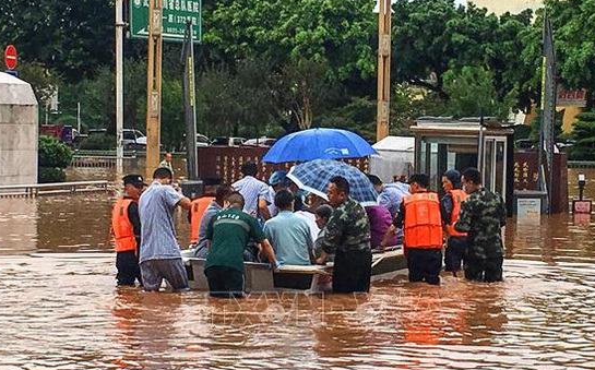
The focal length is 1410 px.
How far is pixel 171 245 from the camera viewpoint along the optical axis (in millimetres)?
13956

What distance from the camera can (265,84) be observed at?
5801cm

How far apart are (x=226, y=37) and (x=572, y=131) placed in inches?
648

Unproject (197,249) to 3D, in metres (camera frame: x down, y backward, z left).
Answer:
(0.67, -14.61, 1.04)

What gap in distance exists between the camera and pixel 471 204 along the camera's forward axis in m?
15.3

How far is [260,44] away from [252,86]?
5778mm

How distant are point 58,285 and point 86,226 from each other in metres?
8.57

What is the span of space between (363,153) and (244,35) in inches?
1804

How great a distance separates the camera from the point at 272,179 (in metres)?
18.0

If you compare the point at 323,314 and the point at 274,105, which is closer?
the point at 323,314

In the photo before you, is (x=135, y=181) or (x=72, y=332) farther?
(x=135, y=181)

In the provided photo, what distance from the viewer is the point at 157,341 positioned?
1157 centimetres

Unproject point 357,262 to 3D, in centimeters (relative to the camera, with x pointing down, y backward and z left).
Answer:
(78, -1425, -61)

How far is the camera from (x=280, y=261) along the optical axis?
14279 mm

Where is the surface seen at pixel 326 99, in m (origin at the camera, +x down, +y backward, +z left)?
(-3.51, -58.10, -1.22)

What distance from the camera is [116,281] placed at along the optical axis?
15.5 metres

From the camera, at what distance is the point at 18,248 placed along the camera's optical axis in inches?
765

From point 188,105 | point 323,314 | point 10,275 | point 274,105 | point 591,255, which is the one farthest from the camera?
point 274,105

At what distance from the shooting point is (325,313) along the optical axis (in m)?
13.3

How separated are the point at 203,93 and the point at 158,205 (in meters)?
44.6

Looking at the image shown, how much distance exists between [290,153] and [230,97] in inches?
1536

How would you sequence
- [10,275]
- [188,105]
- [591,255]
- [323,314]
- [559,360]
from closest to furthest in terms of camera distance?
[559,360] → [323,314] → [10,275] → [591,255] → [188,105]

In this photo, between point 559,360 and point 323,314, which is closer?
point 559,360
